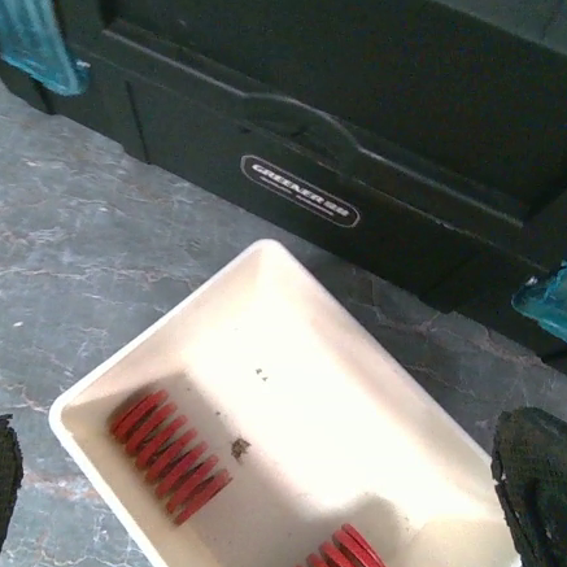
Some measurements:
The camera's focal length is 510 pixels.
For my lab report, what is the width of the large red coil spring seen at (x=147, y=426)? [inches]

1.0

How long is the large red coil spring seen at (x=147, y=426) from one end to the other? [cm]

5.2

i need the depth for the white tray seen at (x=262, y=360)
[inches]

10.0

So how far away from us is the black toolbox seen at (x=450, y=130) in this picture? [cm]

15.5

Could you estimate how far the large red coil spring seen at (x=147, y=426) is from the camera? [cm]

21.2

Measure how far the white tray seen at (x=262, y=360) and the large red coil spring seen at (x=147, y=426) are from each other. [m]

0.068

